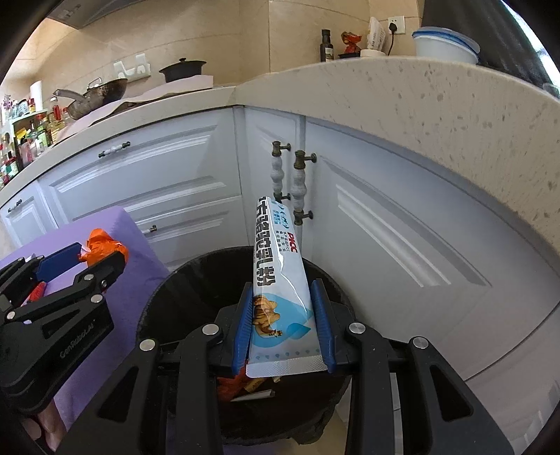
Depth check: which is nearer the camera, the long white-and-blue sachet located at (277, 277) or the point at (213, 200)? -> the long white-and-blue sachet located at (277, 277)
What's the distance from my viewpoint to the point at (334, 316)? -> 8.5 cm
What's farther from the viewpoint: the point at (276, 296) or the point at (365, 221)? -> the point at (365, 221)
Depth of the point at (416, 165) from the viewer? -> 13.1 cm
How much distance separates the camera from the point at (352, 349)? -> 6.8 cm
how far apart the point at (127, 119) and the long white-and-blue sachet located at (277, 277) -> 64.2 cm
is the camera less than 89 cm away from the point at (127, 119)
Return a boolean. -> true
